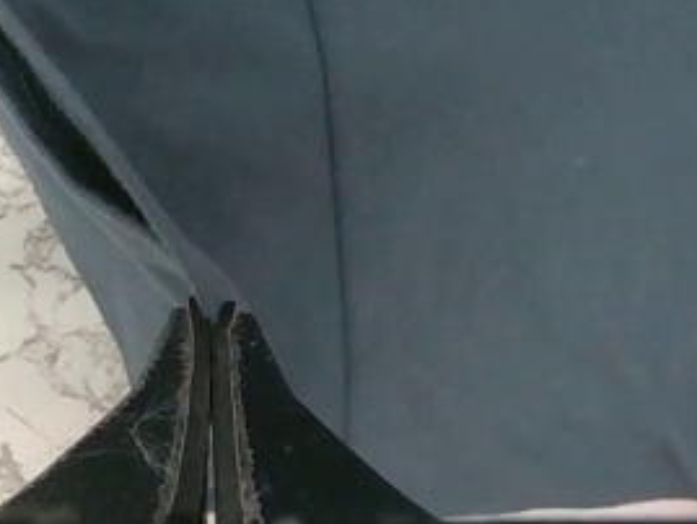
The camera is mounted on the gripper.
<question>Estimate how far from the lens the point at x=395, y=439 is.
a. 49.8 centimeters
b. 28.9 centimeters</question>
<answer>b</answer>
<question>How far would I have to move to get from the point at x=395, y=439 to the point at x=672, y=63 in a straight line?
a. 8.6 centimeters
b. 5.8 centimeters
c. 12.9 centimeters
d. 3.9 centimeters</question>
<answer>c</answer>
<question>what depth is the point at x=672, y=63 at
a. 28.7 centimeters
b. 13.2 centimeters</question>
<answer>a</answer>
<question>How far does the camera sit from the point at x=226, y=123?
a. 11.2 centimeters
b. 24.0 centimeters</question>
<answer>b</answer>
<question>How far away from the viewer does the point at x=454, y=520 sit?
a. 16.0 centimeters
b. 58.8 centimeters
c. 30.7 centimeters
d. 112.8 centimeters</question>
<answer>c</answer>
